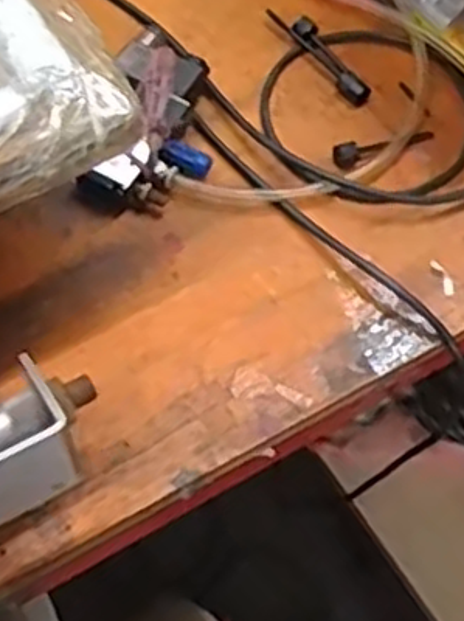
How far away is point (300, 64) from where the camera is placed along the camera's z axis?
634 millimetres

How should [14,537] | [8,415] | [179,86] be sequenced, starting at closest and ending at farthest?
1. [8,415]
2. [14,537]
3. [179,86]

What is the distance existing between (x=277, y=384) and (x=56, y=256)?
148 mm

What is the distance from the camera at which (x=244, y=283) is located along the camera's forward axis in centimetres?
54.0

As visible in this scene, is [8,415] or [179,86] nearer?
[8,415]

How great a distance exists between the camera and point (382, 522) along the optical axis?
1.066m

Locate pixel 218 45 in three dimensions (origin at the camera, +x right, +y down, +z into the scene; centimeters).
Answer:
(-1.0, -18.4, 63.2)

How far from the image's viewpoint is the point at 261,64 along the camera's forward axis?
62.7 cm

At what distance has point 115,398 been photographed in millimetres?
502

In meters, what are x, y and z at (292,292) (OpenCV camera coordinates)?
(0.035, -0.011, 0.540)

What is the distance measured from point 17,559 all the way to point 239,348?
15.7 centimetres

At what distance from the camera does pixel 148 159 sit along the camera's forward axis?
1.823 ft

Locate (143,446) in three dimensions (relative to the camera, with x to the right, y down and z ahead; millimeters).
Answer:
(-46, 69, 491)

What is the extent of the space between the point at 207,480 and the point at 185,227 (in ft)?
0.501

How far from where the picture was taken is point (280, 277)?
54.4 cm

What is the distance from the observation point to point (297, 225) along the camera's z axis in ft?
1.840

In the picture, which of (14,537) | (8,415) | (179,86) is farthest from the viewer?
(179,86)

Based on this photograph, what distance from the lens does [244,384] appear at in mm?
508

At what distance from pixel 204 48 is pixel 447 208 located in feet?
0.661

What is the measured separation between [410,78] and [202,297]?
0.225 m

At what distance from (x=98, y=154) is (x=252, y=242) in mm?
147
